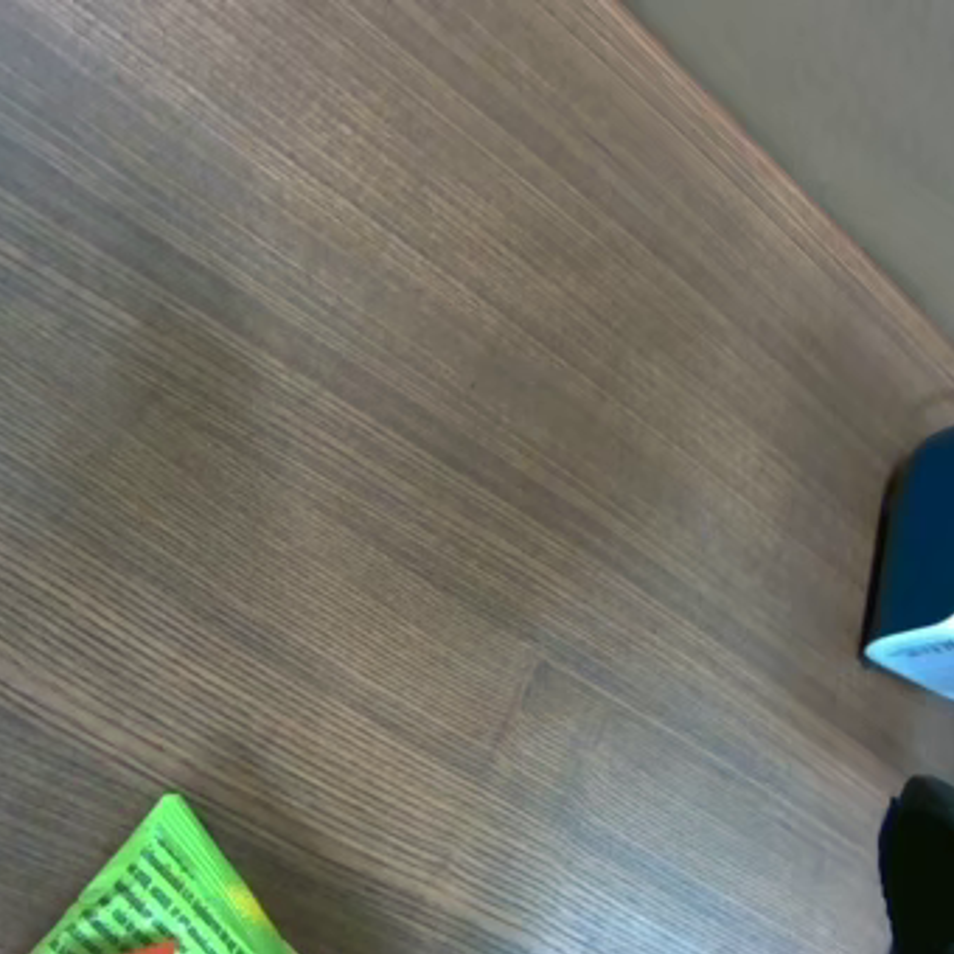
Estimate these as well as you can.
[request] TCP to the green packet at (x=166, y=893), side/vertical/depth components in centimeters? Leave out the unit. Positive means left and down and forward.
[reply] 6.8, 11.9, 9.5
